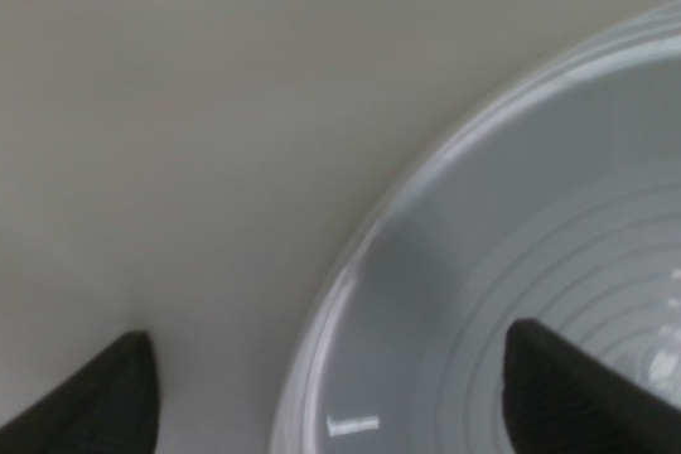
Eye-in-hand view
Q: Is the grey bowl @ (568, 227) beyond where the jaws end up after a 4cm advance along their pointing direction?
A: no
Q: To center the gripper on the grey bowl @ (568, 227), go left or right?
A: right
